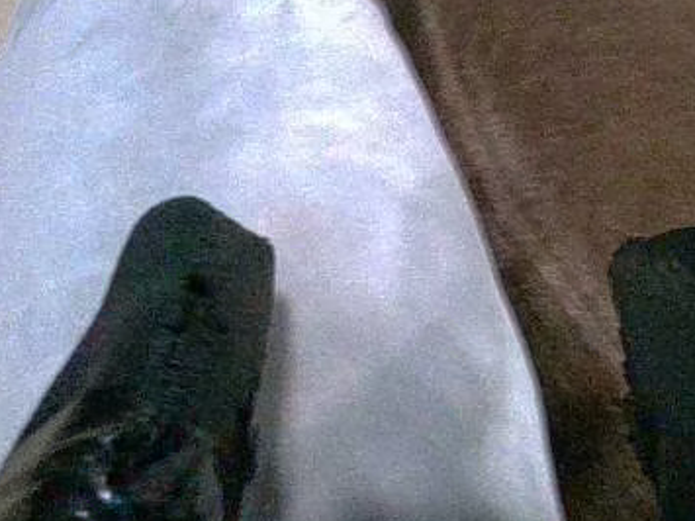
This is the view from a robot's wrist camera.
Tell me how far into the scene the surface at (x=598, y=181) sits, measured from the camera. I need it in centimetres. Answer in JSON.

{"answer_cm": 17}

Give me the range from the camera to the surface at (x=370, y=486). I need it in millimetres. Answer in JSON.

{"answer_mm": 112}

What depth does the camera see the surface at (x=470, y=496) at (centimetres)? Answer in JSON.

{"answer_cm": 12}

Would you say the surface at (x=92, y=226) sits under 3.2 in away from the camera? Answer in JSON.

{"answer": false}

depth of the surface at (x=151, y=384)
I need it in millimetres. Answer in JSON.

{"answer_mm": 68}

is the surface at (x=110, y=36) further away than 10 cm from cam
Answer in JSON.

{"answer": true}

